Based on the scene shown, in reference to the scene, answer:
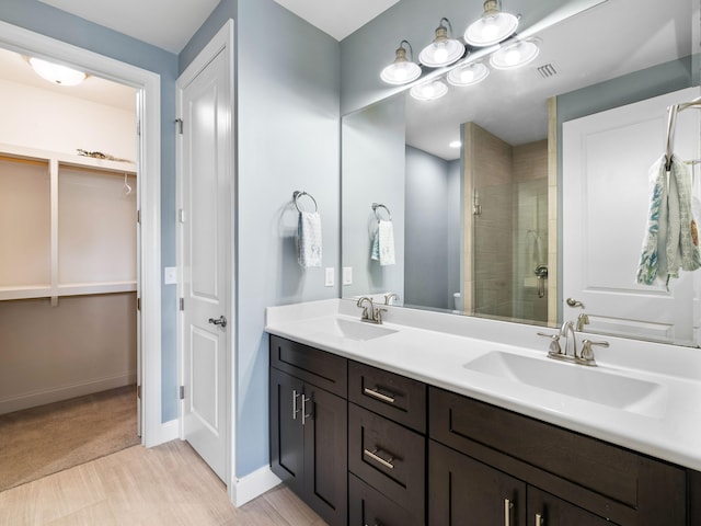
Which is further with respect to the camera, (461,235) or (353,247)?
(353,247)

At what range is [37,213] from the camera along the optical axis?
2.77m

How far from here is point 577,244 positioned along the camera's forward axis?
126 centimetres

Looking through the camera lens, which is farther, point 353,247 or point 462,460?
point 353,247

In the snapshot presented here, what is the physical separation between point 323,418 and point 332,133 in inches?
64.4

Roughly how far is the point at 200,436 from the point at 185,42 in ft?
8.14

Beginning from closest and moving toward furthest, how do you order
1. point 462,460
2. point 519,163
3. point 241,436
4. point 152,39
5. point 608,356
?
point 462,460 → point 608,356 → point 519,163 → point 241,436 → point 152,39

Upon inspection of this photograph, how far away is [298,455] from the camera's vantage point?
161 centimetres

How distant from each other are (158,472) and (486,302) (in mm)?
2037

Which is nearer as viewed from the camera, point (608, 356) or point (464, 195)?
point (608, 356)

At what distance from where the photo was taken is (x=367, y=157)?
2.09 m

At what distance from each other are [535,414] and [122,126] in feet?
12.7

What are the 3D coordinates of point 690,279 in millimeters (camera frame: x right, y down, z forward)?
(1060, 53, 1054)

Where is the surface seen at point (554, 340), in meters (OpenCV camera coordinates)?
(0.74, 0.28, 1.23)

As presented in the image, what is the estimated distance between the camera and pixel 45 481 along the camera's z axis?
185 centimetres

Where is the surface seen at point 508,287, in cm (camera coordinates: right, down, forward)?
(68, 11, 145)

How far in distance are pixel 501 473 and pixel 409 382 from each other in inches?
13.6

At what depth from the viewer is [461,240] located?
1.63 metres

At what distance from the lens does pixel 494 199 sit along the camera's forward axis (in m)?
1.50

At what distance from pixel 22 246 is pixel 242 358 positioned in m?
2.40

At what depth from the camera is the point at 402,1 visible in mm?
1796

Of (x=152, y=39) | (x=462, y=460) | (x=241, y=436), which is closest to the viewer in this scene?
(x=462, y=460)

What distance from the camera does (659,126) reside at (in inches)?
43.0
